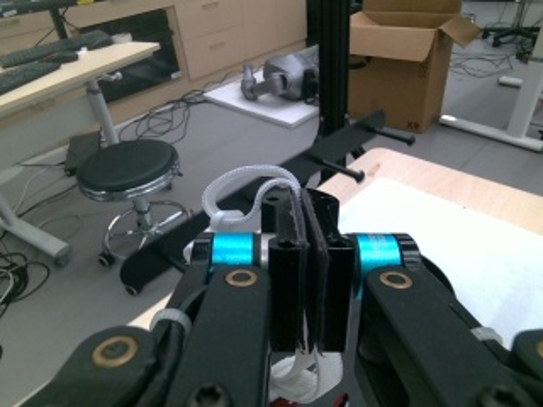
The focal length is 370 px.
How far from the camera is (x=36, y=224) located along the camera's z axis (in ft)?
5.333

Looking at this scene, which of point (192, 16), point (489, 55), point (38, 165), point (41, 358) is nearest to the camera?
point (41, 358)

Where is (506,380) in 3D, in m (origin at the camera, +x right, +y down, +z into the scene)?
(0.031, 0.023, 0.049)

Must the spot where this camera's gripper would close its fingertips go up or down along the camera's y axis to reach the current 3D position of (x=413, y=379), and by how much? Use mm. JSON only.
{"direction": "down", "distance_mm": 20}

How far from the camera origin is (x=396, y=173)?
59.9 cm

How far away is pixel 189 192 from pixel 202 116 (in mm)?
913

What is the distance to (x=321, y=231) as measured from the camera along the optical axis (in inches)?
3.53

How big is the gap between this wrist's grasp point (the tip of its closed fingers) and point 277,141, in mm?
1982

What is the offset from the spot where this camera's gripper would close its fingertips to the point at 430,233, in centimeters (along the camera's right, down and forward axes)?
(19.2, 3.1, 35.4)

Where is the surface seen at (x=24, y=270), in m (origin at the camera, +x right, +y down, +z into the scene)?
(-0.955, 0.259, 1.381)

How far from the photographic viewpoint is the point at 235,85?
9.133 feet

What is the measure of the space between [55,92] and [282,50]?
2459 mm

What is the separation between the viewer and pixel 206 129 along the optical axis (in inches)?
89.92

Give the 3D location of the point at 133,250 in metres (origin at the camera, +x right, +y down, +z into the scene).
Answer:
(-0.525, 0.177, 1.376)

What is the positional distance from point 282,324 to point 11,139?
1816 millimetres

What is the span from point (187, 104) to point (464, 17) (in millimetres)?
1773

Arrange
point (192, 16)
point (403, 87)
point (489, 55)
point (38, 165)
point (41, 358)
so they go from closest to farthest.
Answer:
point (41, 358) < point (403, 87) < point (38, 165) < point (192, 16) < point (489, 55)

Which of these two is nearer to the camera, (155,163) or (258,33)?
(155,163)

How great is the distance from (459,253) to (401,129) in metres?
1.756

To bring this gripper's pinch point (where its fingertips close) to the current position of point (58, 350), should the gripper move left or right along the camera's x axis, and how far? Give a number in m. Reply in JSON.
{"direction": "left", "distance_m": 0.666}

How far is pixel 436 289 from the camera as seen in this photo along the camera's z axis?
0.070 meters

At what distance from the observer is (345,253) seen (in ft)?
0.262

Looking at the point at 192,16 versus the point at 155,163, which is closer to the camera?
the point at 155,163

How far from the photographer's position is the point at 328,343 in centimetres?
8.6

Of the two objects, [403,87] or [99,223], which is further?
[403,87]

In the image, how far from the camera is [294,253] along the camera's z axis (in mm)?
80

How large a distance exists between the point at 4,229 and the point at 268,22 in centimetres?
248.7
